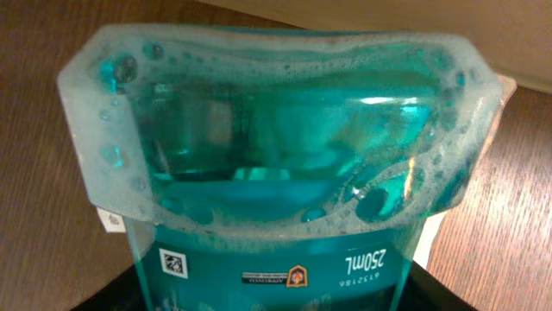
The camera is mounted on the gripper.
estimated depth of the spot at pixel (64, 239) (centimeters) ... 19.7
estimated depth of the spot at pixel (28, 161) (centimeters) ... 19.8
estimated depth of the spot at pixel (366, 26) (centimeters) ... 18.7
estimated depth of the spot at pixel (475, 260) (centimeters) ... 18.7
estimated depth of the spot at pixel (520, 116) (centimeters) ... 18.6
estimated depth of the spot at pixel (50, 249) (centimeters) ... 19.7
